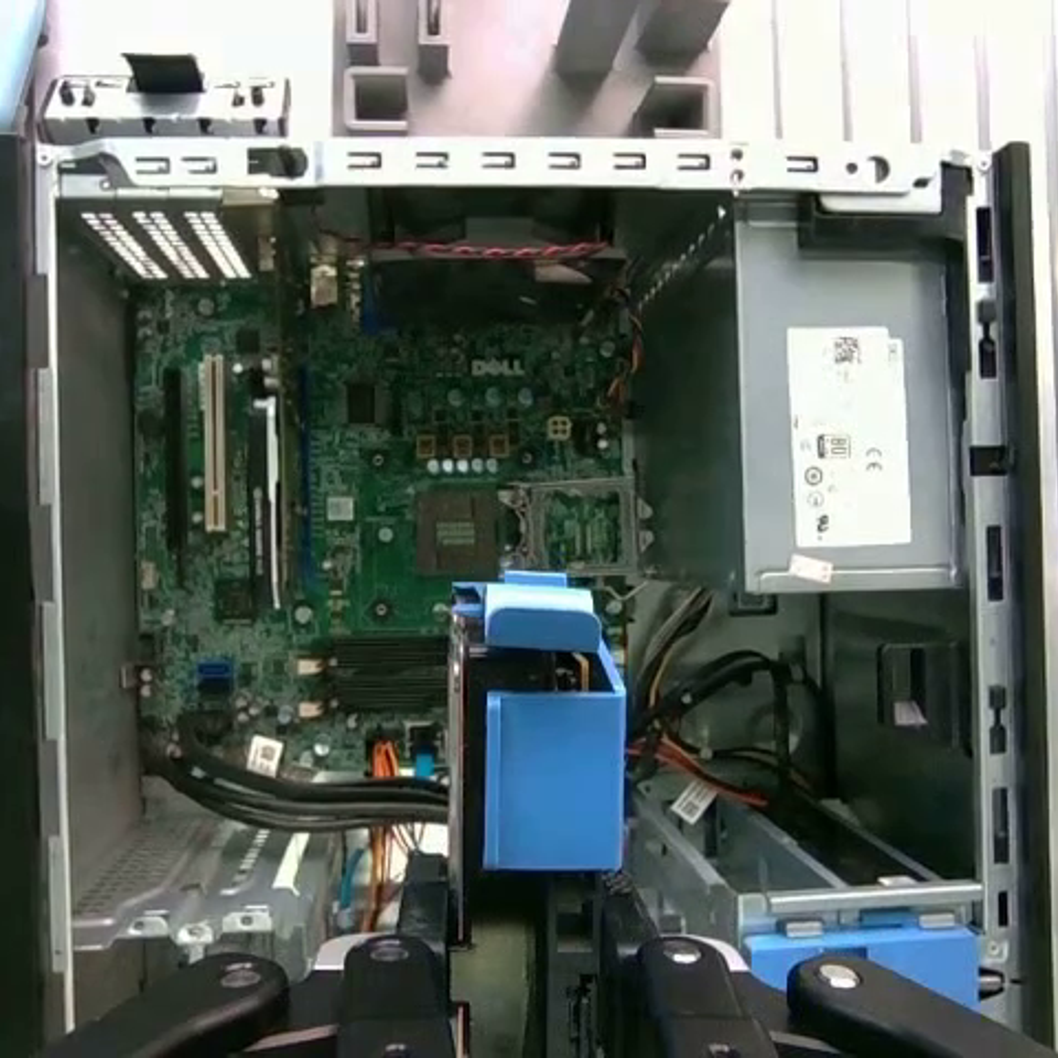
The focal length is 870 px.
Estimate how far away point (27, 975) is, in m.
0.274
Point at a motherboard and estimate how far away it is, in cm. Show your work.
Pixel: (360, 446)
Endpoints: (138, 521), (636, 515)
Size in pixels = sqrt((636 - 138)^2 + (521 - 515)^2) = 498 px
Actual size: about 24.5 cm
Depth = focal length * actual size / size in pixels = 870 * 24.5 / 498 = 42.8 cm
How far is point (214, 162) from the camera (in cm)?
28.2
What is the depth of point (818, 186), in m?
0.295
